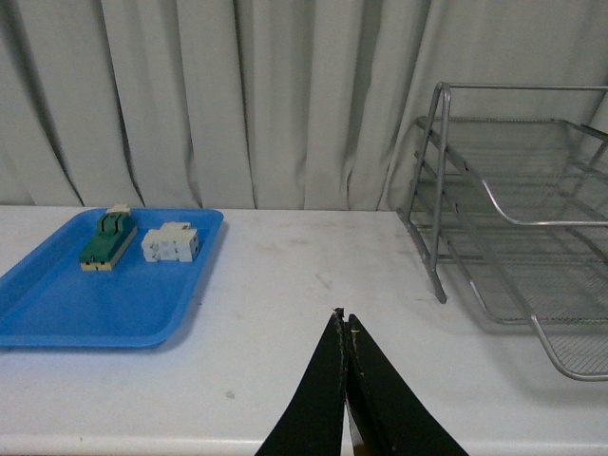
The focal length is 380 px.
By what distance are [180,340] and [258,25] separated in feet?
1.475

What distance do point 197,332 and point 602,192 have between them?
25.97 inches

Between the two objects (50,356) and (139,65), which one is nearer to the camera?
(50,356)

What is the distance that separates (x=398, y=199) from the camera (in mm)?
729

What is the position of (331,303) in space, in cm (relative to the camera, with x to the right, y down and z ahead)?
(3.7, 9.5, 51.5)

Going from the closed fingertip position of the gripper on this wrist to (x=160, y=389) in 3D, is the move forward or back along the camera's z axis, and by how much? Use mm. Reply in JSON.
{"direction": "forward", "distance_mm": 288}

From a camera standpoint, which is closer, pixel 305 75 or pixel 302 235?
pixel 305 75

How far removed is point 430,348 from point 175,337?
30.4 cm

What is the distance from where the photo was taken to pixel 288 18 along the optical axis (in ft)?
1.803

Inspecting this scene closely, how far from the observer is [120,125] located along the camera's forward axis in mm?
654

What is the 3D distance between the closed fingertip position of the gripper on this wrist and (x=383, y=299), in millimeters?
438

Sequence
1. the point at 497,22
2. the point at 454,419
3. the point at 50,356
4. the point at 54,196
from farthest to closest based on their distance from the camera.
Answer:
the point at 54,196, the point at 497,22, the point at 50,356, the point at 454,419

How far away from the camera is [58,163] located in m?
0.694

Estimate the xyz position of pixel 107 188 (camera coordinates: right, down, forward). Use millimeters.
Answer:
(-373, -86, 718)

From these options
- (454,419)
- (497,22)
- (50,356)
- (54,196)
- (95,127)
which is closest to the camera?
(454,419)

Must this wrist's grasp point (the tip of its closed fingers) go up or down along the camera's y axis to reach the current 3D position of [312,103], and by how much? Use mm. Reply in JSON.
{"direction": "up", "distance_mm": 232}

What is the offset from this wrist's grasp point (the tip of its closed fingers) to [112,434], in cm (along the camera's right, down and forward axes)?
(-18.6, 16.5, 24.6)

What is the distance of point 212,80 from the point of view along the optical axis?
1.951 ft

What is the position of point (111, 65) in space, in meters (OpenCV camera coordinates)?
(-0.305, -0.268, 0.598)

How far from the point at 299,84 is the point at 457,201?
0.310 m

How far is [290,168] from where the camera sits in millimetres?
694

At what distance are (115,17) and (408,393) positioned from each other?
662 mm

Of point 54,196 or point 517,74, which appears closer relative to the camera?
point 517,74

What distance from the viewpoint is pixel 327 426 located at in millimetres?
63

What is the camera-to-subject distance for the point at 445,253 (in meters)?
0.621

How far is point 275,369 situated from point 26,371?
270mm

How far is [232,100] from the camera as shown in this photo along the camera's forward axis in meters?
0.614
